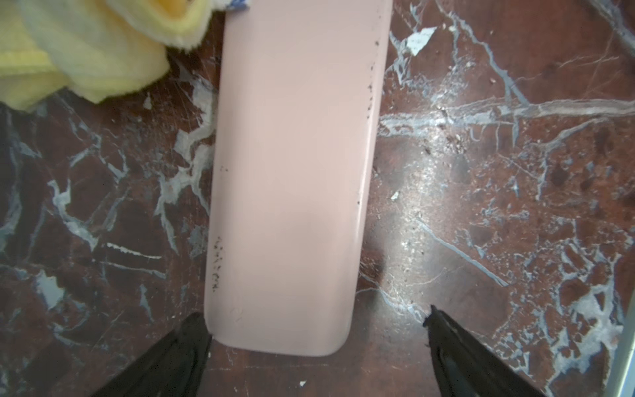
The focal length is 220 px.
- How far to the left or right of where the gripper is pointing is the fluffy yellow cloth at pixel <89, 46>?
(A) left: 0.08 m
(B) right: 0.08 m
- (A) left: 0.08 m
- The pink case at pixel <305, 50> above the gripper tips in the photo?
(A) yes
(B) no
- (A) yes
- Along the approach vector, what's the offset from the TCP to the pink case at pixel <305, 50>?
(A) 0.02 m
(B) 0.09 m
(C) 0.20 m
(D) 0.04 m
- (D) 0.04 m
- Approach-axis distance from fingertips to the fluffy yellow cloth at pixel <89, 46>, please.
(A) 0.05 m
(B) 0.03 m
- (B) 0.03 m
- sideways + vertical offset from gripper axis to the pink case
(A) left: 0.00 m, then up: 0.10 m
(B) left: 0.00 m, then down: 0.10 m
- (A) left: 0.00 m, then up: 0.10 m
